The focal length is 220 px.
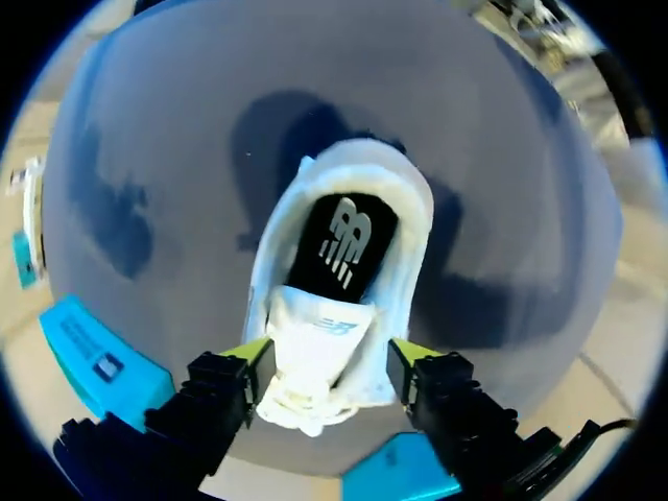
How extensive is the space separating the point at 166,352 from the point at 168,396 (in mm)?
102

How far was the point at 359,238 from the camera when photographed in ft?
0.487

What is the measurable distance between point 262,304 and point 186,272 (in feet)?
0.461

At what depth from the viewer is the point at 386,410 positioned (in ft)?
0.860

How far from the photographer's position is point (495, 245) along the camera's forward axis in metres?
0.193

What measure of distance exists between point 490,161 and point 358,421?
1.269ft

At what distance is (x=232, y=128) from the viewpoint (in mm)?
164

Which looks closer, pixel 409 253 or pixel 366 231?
pixel 409 253

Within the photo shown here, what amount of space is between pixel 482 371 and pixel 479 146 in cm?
31.0

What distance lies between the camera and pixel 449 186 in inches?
7.00

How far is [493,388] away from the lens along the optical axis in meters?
0.264

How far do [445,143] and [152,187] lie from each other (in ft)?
1.001

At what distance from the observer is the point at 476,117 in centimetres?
15.6

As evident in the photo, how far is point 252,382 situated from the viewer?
0.251 feet

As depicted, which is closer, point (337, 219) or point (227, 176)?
point (337, 219)

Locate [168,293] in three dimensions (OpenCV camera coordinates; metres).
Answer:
(-0.198, 0.046, 0.212)

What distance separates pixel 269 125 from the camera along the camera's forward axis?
164mm

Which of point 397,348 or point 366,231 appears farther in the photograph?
point 366,231

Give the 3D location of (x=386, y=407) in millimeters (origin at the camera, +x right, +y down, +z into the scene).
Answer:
(80, 222, 260)

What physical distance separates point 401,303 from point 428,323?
129 millimetres

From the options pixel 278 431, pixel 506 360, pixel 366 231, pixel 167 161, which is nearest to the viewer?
pixel 366 231

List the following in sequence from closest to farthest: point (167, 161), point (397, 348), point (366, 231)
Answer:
point (397, 348) < point (366, 231) < point (167, 161)

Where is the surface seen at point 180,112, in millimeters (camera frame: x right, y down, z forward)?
(-161, -151, 154)
